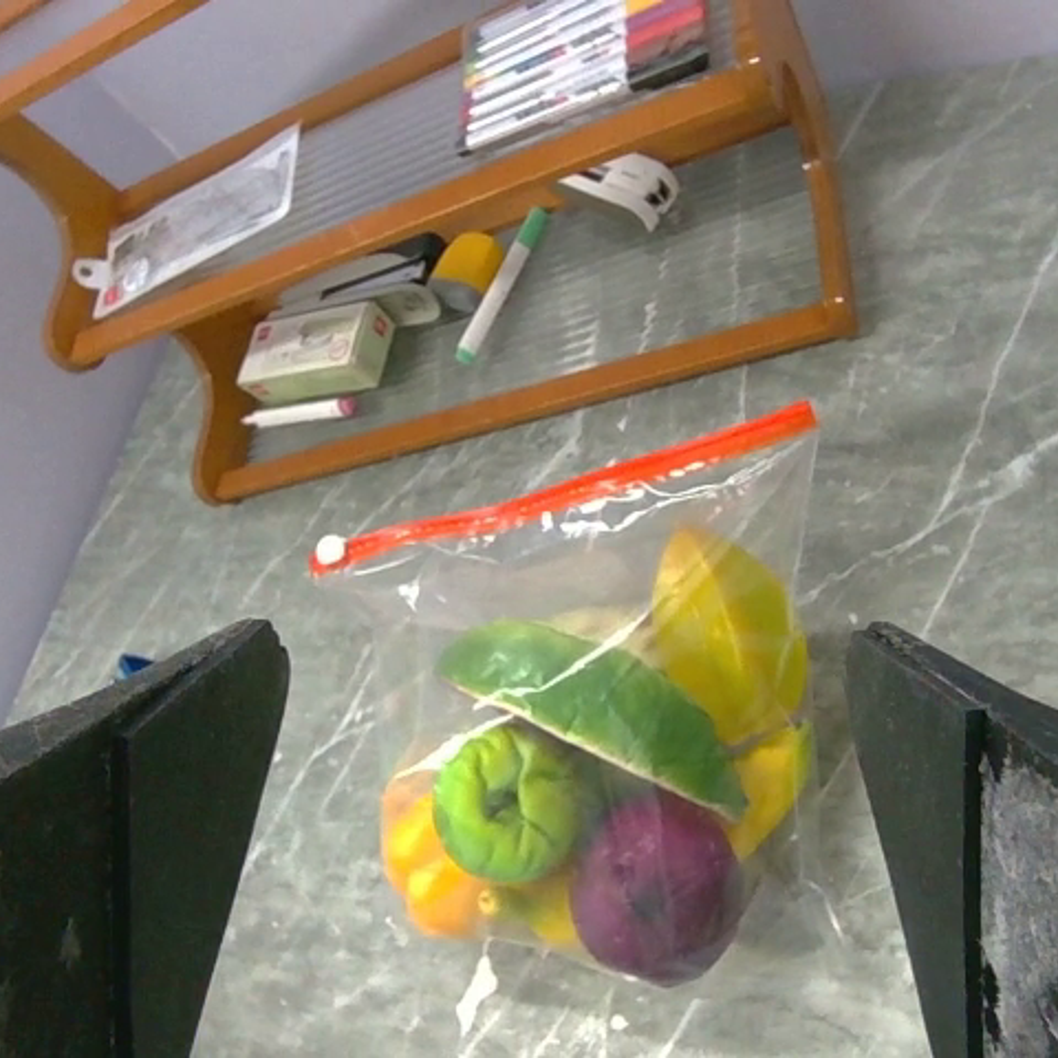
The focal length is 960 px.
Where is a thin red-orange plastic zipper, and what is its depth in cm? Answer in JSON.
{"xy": [765, 430], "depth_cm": 39.7}
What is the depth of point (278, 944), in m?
0.562
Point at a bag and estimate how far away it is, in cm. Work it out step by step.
Pixel: (591, 640)
Endpoints: (562, 486), (681, 981)
Apparent span = √((681 − 562)² + (981 − 486)²) = 509 px
True span ≈ 21.8 cm
Distance from the camera = focal length × true span / apparent span = 960 × 21.8 / 509 = 41.1 cm
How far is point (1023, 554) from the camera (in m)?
0.454
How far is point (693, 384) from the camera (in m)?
0.583
